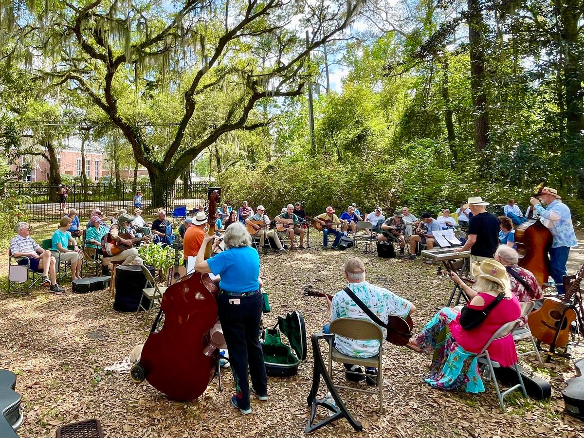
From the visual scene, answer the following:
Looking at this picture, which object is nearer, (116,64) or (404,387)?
(404,387)

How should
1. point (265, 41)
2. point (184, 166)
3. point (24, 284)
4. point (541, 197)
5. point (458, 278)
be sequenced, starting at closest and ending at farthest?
point (458, 278)
point (541, 197)
point (24, 284)
point (265, 41)
point (184, 166)

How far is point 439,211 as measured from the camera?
11.4 metres

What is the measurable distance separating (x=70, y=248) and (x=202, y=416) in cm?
564

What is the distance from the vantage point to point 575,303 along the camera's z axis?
4004 mm

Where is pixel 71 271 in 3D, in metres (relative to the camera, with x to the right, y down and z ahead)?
(-4.24, 1.00, 6.97)

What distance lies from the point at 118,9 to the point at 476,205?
13.4 m

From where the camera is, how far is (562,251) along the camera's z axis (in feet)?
17.5

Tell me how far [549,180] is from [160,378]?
1340cm

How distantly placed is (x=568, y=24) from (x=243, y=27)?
11289 mm

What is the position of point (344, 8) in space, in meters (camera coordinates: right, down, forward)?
(2.14, -8.62, 14.86)

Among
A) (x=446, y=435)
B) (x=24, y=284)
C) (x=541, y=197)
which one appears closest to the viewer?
(x=446, y=435)

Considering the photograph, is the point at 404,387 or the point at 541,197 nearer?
the point at 404,387

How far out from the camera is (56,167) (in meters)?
25.2

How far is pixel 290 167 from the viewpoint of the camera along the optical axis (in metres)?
16.2

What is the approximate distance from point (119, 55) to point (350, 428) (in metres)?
16.5

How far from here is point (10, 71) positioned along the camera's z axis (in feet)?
41.2

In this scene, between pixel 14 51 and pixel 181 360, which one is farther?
pixel 14 51

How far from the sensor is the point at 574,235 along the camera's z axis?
17.5 feet

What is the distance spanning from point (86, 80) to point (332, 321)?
18.1m

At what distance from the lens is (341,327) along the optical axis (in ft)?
9.50

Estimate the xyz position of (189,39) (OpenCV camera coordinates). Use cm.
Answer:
(-394, -689, 1391)

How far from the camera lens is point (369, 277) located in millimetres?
7312
